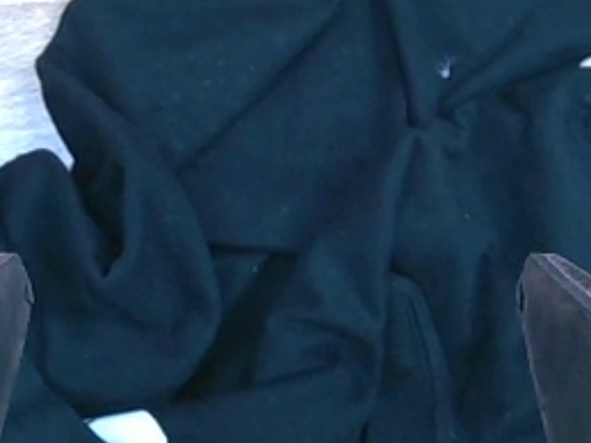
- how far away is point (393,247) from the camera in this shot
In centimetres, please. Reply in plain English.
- The z-distance from the camera to point (393,247) is 31.3 cm.
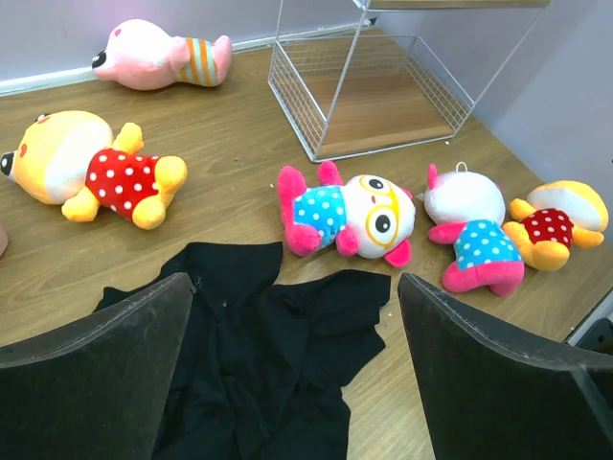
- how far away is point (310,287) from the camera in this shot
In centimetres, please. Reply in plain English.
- The z-distance from the camera to point (310,287) is 46.8 cm.
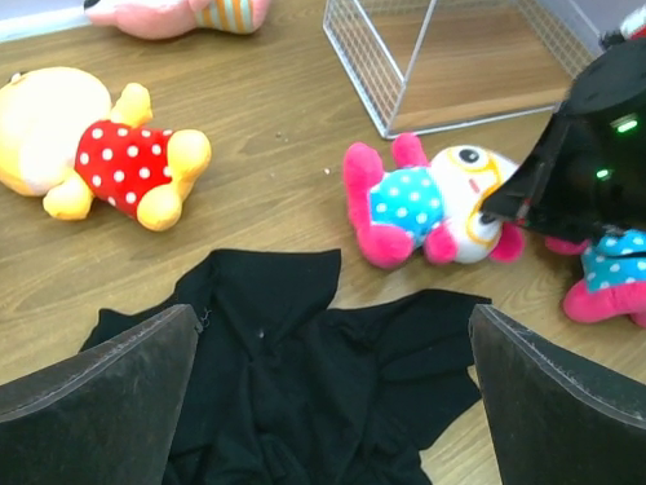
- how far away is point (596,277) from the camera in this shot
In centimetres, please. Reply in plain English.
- The z-distance from the camera to point (596,277) is 45.8 cm.
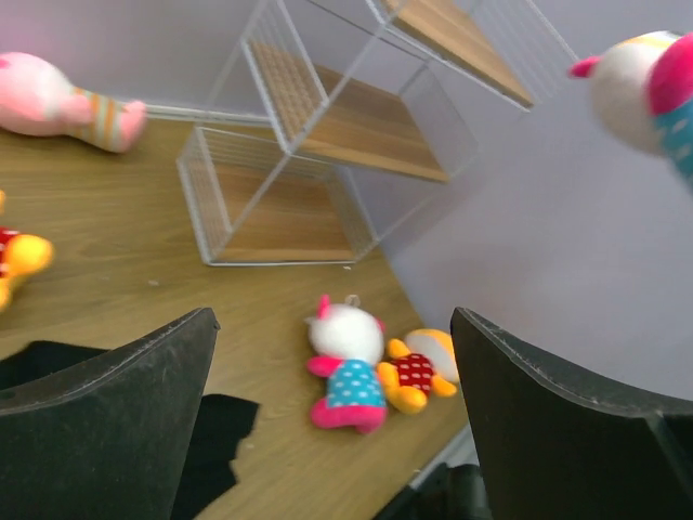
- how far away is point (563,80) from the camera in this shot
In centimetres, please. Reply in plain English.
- The z-distance from the camera to point (563,80) is 67.0 cm.
